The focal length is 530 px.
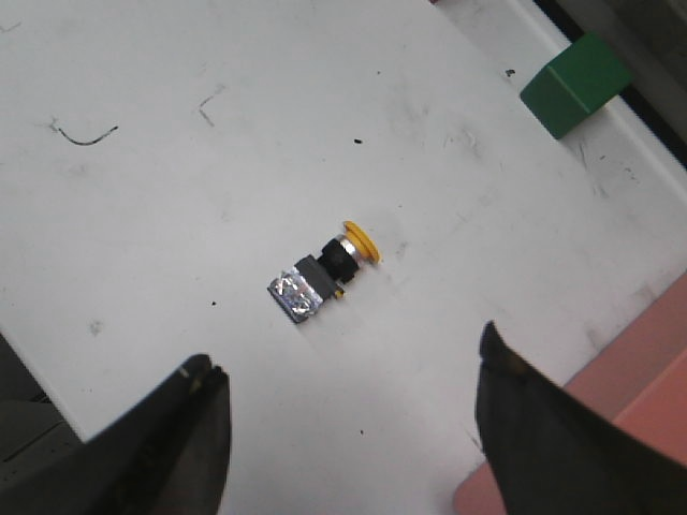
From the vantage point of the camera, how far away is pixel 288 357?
0.375 metres

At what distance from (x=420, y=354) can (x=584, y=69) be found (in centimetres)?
23.5

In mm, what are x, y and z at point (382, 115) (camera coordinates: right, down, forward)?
(33, -102, 414)

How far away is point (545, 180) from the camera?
41.6 cm

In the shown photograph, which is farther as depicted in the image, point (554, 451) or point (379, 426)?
point (379, 426)

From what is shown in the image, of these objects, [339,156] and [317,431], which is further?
[339,156]

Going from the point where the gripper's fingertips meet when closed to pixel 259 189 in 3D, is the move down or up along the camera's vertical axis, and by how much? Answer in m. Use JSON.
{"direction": "up", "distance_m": 0.074}

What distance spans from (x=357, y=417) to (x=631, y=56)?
1.100 feet

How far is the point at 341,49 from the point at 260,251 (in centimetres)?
17.4

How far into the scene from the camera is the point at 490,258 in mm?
401

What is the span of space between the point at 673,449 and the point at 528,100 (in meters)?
0.279

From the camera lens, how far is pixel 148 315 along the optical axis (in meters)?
0.370

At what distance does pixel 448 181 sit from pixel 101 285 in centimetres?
26.4

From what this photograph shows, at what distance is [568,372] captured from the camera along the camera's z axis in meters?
0.390

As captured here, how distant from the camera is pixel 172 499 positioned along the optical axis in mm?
84

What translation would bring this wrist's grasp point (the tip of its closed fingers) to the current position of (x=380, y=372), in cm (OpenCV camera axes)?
(2.6, 6.0, 26.2)

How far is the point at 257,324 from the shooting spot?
0.377 meters

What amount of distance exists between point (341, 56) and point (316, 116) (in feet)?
0.180

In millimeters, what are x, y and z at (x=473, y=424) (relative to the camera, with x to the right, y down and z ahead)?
(95, 128, 378)

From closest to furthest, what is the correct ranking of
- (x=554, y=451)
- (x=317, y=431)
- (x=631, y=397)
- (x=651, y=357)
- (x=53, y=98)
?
(x=554, y=451), (x=631, y=397), (x=651, y=357), (x=317, y=431), (x=53, y=98)

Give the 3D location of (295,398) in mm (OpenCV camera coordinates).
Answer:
(-31, 107, 370)

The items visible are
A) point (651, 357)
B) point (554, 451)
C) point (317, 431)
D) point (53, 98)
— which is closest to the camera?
point (554, 451)

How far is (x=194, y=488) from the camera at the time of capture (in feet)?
0.308

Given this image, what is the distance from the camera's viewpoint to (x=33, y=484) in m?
0.068

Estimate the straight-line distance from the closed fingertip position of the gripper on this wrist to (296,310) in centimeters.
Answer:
24.1

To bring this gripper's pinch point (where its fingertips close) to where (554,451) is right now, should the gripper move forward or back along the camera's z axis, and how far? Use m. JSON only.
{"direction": "back", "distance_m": 0.039}
